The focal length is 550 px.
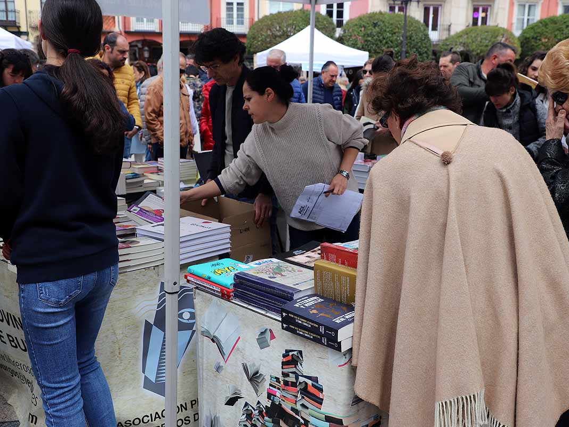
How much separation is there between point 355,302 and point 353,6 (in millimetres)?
35317

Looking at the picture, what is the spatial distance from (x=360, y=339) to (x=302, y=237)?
1.39m

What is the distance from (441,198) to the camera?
1.42m

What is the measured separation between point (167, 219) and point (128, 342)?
841mm

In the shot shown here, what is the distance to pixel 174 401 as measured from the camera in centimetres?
193

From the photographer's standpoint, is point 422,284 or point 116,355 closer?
point 422,284

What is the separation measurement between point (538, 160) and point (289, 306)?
115 centimetres

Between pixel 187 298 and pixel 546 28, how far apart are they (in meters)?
31.7

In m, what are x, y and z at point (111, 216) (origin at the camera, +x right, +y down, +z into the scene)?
(-0.57, 0.01, 1.82)

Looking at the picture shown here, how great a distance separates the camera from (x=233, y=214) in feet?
10.5

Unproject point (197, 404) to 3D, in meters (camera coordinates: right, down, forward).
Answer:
(-0.38, 0.83, 2.41)

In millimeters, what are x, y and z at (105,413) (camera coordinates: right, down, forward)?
(-640, 718, 1994)

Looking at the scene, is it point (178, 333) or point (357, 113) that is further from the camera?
point (357, 113)

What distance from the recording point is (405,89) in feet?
5.36

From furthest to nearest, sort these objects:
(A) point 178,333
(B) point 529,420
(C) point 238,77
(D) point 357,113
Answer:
(D) point 357,113 → (C) point 238,77 → (A) point 178,333 → (B) point 529,420

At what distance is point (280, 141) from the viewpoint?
2.76 metres

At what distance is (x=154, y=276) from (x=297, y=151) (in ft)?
3.03

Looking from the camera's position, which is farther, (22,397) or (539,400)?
(22,397)

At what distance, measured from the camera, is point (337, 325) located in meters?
1.58

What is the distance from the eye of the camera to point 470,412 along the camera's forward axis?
142 centimetres

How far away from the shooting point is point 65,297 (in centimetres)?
171

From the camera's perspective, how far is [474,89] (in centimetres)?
438

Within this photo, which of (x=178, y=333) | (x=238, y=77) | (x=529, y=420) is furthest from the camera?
(x=238, y=77)
